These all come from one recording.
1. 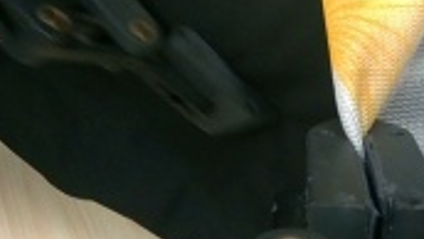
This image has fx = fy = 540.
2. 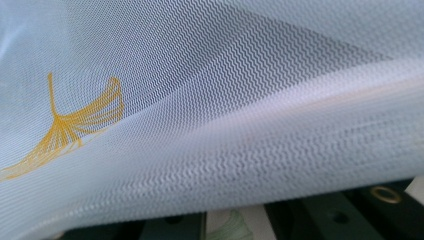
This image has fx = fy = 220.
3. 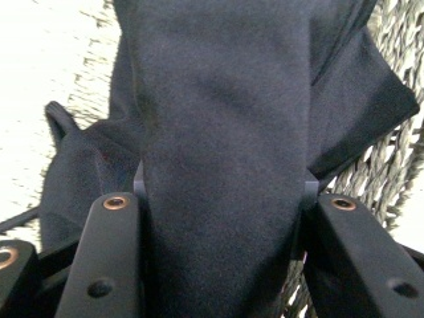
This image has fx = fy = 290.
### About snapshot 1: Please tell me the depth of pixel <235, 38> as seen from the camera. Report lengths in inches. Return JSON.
{"result_in": 6.3}

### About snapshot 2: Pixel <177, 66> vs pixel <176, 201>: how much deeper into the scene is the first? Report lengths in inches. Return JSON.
{"result_in": 1.8}

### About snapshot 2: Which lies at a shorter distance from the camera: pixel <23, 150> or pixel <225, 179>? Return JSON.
{"result": "pixel <225, 179>"}

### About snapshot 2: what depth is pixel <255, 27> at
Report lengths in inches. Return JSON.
{"result_in": 3.7}

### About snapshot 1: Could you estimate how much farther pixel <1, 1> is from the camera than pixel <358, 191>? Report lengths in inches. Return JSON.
{"result_in": 2.4}

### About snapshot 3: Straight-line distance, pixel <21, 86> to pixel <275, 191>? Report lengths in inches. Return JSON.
{"result_in": 5.6}

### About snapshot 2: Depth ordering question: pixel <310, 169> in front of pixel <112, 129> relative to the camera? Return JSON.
{"result": true}

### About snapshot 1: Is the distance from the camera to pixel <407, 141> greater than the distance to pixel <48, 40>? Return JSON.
{"result": false}

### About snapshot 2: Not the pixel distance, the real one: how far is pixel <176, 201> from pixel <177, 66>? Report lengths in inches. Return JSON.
{"result_in": 2.7}

